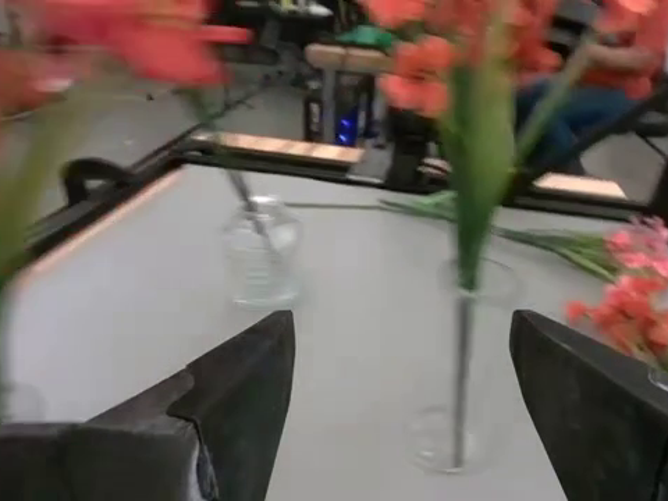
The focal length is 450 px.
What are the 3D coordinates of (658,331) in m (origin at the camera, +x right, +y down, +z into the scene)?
(0.282, 0.071, 0.370)

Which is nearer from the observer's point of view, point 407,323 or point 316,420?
point 316,420

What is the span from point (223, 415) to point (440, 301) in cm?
41.6

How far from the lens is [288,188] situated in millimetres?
669

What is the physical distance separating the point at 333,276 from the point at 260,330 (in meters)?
0.399

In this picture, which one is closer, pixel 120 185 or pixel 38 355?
pixel 38 355

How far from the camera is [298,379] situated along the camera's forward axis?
0.370 m

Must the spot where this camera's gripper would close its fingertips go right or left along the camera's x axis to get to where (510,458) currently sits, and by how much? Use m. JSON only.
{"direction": "right", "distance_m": 0.108}

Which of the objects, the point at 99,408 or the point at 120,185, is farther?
the point at 120,185

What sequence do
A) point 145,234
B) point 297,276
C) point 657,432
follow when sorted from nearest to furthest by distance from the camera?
point 657,432, point 297,276, point 145,234

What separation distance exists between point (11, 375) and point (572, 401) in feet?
1.374

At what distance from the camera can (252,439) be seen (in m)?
0.078

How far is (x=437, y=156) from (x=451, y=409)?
42.2 centimetres

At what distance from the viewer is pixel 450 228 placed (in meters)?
0.594

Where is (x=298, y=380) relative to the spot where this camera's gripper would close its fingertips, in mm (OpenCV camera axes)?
(-45, 86, 260)

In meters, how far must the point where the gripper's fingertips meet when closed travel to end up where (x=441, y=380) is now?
0.287

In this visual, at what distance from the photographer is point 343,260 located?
0.520 metres

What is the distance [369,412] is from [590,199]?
0.525 metres

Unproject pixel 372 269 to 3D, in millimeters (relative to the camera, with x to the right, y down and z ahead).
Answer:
(44, 21, 508)

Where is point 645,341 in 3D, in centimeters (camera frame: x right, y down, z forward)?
(27.5, 8.1, 37.8)

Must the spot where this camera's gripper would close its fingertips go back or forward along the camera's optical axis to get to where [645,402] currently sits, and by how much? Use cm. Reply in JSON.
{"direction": "back", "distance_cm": 4.8}

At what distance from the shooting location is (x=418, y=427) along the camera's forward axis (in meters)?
0.331

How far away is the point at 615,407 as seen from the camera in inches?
2.59

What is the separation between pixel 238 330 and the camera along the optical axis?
417 mm

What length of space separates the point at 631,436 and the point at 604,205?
692 mm

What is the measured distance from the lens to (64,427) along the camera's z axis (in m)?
0.038

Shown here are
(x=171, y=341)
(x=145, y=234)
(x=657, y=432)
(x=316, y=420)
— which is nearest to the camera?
(x=657, y=432)
